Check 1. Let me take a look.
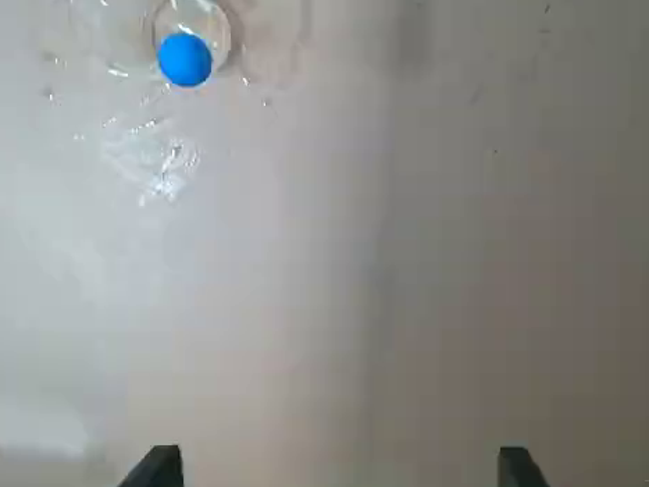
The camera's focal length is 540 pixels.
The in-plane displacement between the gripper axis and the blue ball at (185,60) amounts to 11.5 cm left and 16.3 cm up.
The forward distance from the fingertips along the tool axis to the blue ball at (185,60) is 21.3 cm.
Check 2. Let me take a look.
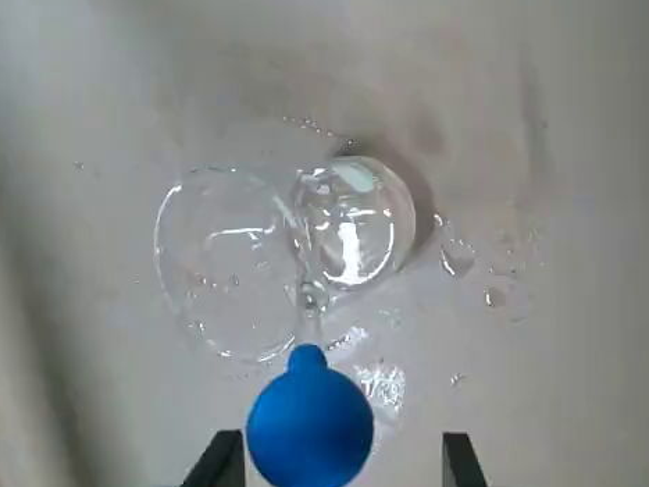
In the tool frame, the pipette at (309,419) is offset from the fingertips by 0.8 cm left, 1.8 cm up and 1.9 cm back.
